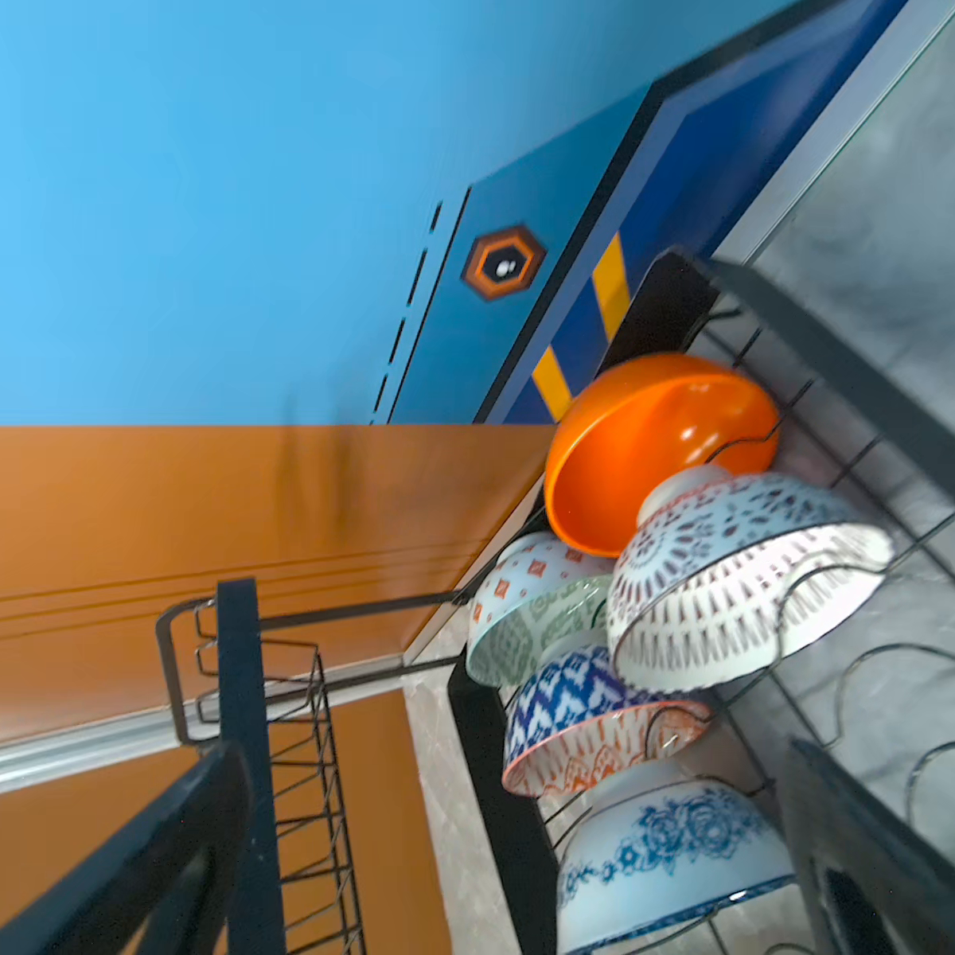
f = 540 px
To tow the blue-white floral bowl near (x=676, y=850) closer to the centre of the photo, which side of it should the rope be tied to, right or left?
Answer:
Left.
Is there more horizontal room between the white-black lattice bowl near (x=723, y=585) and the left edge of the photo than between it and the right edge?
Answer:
Yes.
